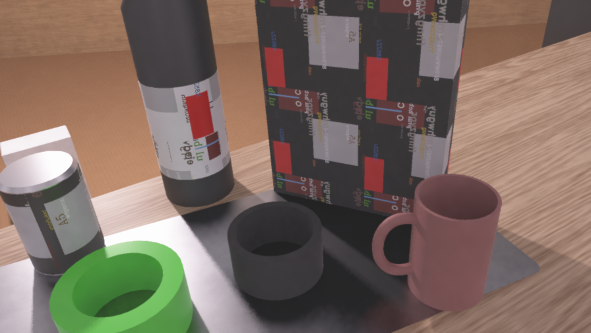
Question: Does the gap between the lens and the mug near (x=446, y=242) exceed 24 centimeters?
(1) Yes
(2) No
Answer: 1

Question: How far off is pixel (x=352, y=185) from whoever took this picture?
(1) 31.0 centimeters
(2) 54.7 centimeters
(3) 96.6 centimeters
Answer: 2

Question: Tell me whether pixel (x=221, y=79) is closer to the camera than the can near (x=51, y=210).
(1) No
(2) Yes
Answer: 1

